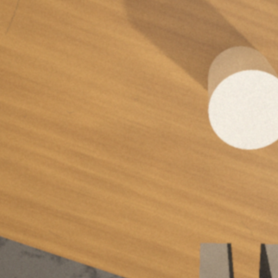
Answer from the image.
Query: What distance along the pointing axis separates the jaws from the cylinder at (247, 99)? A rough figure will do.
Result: Close to 4 in.
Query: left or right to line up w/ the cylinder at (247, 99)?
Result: Easy: right.
